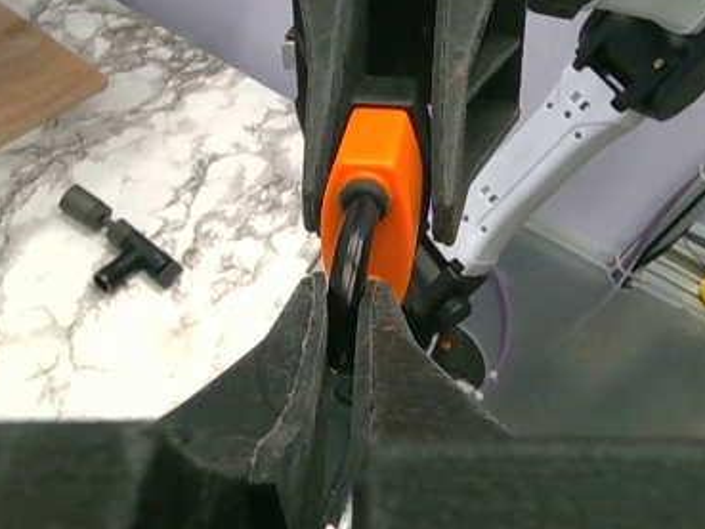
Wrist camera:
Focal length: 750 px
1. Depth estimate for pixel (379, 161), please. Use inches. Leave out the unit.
6.0
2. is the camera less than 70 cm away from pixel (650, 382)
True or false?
False.
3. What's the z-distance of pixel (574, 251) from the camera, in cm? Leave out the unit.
96.0
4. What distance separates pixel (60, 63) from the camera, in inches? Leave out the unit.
31.9
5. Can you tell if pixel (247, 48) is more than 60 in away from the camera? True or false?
False.
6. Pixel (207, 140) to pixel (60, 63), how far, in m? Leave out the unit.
0.177
